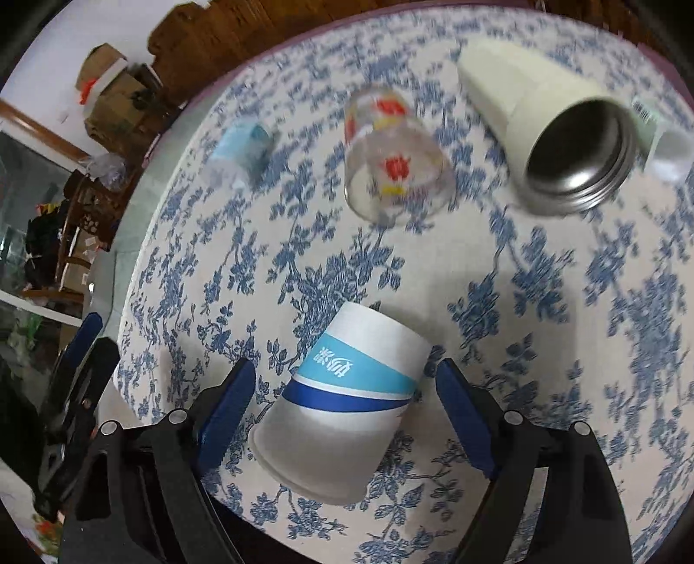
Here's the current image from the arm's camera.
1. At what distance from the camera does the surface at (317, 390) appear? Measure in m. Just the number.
0.106
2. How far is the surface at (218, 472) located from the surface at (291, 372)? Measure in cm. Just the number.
13.3
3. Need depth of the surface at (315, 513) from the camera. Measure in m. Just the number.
0.140
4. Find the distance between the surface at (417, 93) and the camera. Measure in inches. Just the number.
8.2
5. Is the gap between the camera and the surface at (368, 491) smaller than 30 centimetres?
Yes.
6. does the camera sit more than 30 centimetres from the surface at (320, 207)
No.
